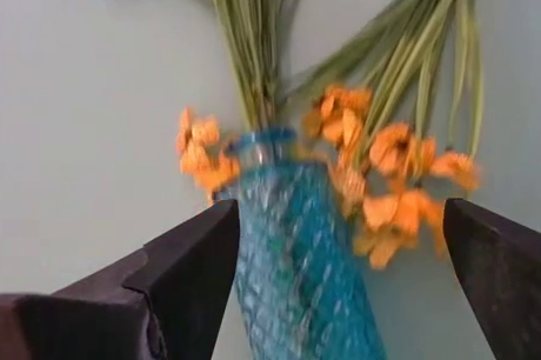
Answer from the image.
fingers to the vase at 299,284 forward along the gripper's axis	3.1 centimetres
hand-cam up/down offset from the gripper axis to the vase at 299,284	down: 4.9 centimetres
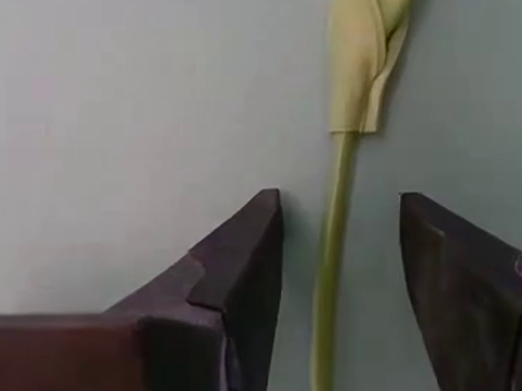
hand-cam up/down offset from the gripper axis to the green stem at 345,139	up: 1.8 centimetres
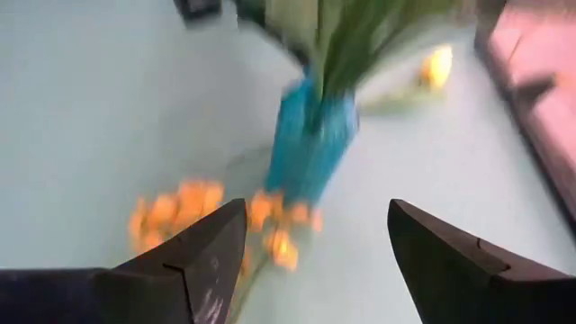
hand-cam up/down offset from the gripper axis to the vase at 317,124	up: 1.2 centimetres
